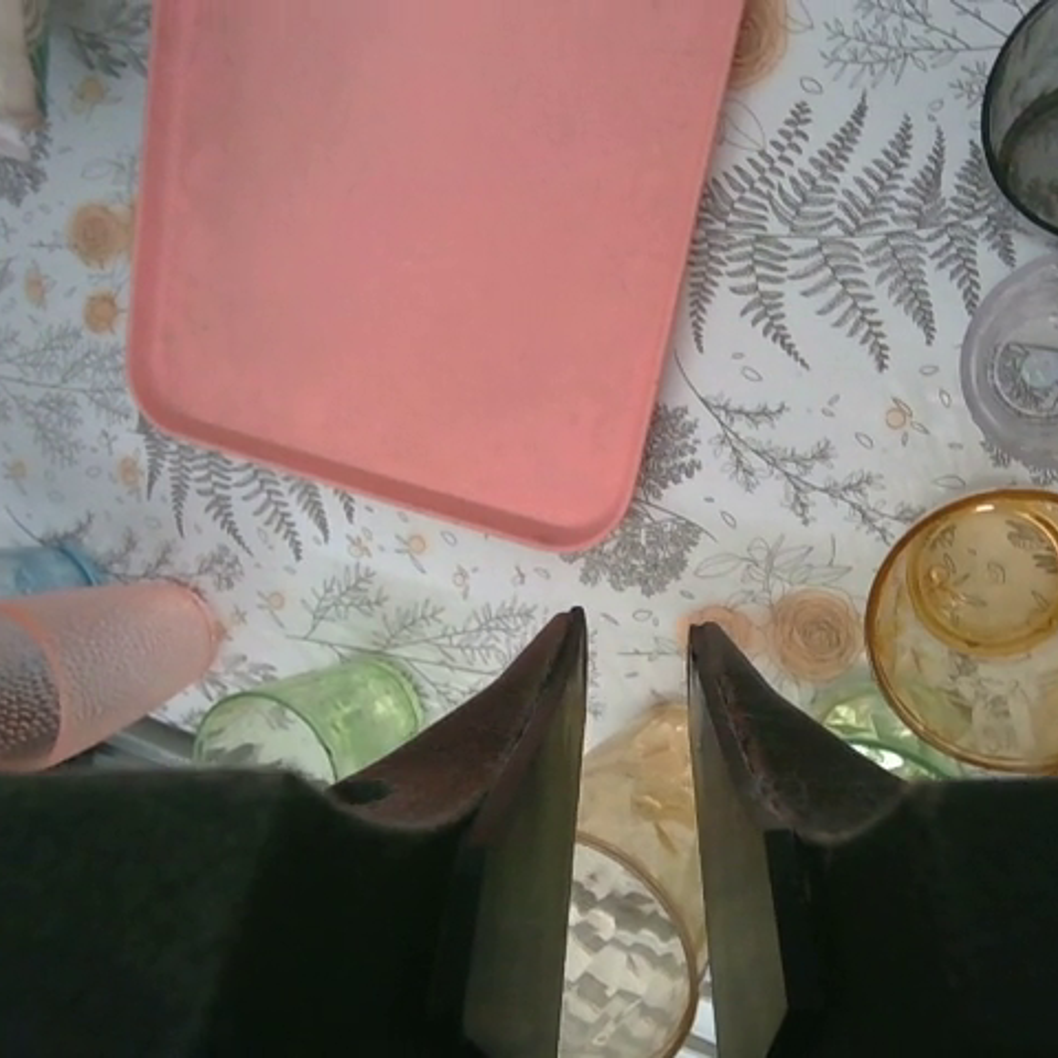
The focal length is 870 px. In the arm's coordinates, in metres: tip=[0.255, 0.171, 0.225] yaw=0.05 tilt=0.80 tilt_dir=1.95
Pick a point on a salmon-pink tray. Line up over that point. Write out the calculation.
Salmon-pink tray: pixel (435, 243)
Going straight down, the gripper lands at: (808, 512)
Offset right in the image ~ -0.163 m
Offset up in the image ~ 0.111 m
Image right, in the arm's axes = (cos(yaw), sin(yaw)) = (cos(0.05), sin(0.05)) = (0.999, 0.050)
Image up, in the arm's axes = (-sin(yaw), cos(yaw)) = (-0.050, 0.999)
Move = offset right * image right + offset up * image up = -0.163 * (0.999, 0.050) + 0.111 * (-0.050, 0.999) = (-0.168, 0.103) m
Target = tip + move = (0.255, 0.171) + (-0.168, 0.103) = (0.087, 0.274) m
Length of the move = sqrt((-0.168)**2 + 0.103**2) = 0.197 m
Lined up before the move (within 0.02 m)? 0.197 >= 0.02, so no
